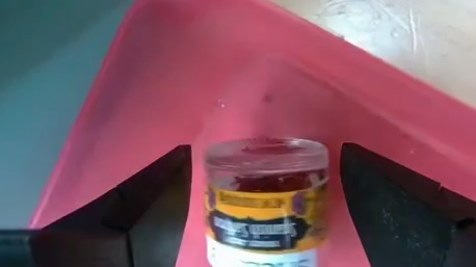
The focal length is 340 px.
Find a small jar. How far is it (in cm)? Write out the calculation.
Pixel: (266, 195)
Edge pixels: (206, 210), (325, 210)
Apparent size = 325 − 206 = 119 px
Physical size ≈ 3.6 cm
Distance from the camera = focal length × physical size / apparent size = 340 × 3.6 / 119 = 10.3 cm
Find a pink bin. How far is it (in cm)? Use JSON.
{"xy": [225, 70], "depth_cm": 13.4}
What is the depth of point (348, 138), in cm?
12.2
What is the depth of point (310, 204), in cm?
9.7
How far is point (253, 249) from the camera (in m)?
0.096
